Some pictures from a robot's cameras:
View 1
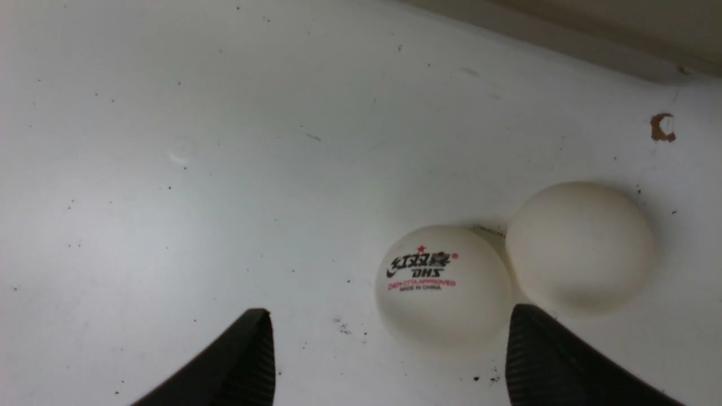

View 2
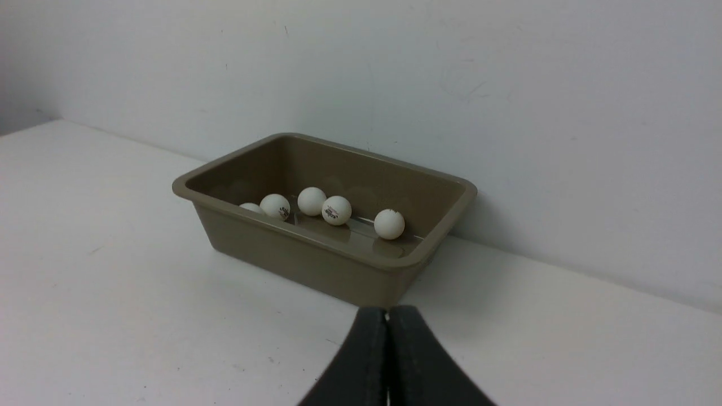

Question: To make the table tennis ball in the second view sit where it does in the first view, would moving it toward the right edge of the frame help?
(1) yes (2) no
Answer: 1

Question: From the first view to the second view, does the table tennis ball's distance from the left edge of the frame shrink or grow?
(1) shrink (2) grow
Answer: 1

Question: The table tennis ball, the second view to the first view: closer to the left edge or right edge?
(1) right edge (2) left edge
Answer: 1

